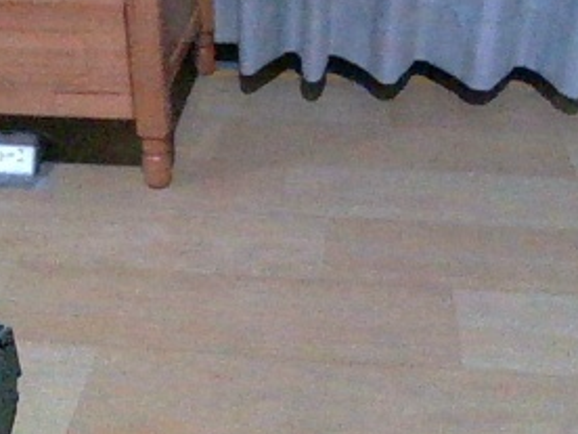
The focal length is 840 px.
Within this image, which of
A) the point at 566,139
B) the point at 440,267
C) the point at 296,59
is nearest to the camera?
the point at 440,267

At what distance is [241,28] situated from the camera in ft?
4.12

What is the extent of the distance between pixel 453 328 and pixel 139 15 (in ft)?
1.58

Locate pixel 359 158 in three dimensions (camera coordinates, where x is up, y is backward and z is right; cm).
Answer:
(8.3, -115.9, 9.7)

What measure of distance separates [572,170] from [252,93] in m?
0.50

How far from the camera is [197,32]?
1290 mm

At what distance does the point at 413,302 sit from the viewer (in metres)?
0.92

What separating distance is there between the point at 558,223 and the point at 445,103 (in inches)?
12.65

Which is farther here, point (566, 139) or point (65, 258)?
point (566, 139)

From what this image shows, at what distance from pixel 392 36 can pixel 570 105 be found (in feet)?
0.98

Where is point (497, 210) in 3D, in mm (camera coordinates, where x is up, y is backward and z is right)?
(9, -1059, 263)

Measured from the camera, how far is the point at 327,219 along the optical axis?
1046 millimetres

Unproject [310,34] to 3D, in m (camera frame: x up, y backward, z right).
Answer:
(0.275, -1.244, 0.033)

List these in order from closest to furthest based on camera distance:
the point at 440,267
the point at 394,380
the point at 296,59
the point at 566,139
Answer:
1. the point at 394,380
2. the point at 440,267
3. the point at 566,139
4. the point at 296,59

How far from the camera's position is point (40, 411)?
79.0cm

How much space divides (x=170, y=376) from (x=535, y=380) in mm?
357

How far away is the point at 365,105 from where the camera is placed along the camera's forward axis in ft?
4.20

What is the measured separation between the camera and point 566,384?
2.693 ft

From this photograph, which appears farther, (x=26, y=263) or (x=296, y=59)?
(x=296, y=59)

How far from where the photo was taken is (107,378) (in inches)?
32.58

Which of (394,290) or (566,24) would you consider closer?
(394,290)

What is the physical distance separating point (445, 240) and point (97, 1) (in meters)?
0.49

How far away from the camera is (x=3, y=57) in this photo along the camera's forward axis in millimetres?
959
